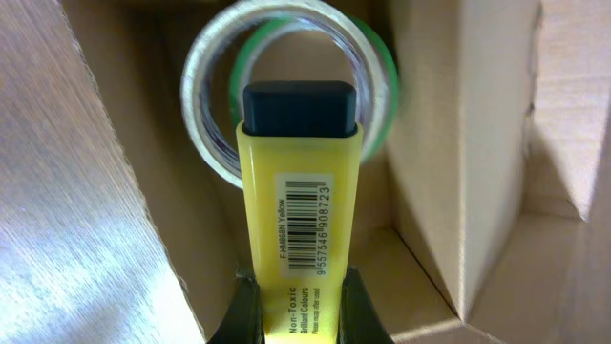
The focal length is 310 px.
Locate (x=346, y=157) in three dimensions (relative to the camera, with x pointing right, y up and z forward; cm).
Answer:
(0.9, 0.3, 6.4)

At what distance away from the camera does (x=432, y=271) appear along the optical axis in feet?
0.634

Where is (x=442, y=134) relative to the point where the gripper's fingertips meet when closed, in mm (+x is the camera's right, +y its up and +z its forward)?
(69, 53, 57)

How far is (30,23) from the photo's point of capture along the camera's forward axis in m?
0.183

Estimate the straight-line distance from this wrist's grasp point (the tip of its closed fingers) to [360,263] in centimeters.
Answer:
14.3

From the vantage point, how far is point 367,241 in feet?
0.809

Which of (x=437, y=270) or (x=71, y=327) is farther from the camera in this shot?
(x=71, y=327)

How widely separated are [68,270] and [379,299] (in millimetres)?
240

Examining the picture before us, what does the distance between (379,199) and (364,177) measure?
0.92 inches

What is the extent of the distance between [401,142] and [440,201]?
0.158 ft

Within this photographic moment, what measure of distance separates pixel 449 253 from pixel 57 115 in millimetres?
258

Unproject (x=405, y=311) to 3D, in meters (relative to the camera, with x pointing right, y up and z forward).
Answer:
(0.061, -0.084, 0.184)

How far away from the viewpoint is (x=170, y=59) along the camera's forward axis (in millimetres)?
198

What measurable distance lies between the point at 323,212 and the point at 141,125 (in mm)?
117

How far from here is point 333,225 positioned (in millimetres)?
71

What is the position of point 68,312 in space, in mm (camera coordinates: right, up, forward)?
(-197, -120, 258)

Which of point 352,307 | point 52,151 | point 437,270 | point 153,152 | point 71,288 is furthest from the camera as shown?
point 71,288

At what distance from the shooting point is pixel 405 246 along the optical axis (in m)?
0.231

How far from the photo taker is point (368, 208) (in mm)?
249

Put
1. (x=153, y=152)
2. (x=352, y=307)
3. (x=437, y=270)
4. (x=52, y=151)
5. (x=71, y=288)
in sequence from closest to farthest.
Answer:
(x=352, y=307) < (x=153, y=152) < (x=437, y=270) < (x=52, y=151) < (x=71, y=288)

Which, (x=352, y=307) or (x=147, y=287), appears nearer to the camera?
(x=352, y=307)

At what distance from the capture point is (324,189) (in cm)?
6.7

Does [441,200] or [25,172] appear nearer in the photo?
[441,200]

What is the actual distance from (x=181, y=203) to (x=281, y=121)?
0.417 feet

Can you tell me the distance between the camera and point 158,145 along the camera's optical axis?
15.9 centimetres

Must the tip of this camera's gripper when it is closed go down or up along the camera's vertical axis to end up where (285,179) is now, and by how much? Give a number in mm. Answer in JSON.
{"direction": "up", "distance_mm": 33}

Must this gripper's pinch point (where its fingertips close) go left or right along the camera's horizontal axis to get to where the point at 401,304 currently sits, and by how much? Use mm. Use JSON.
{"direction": "right", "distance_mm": 61}
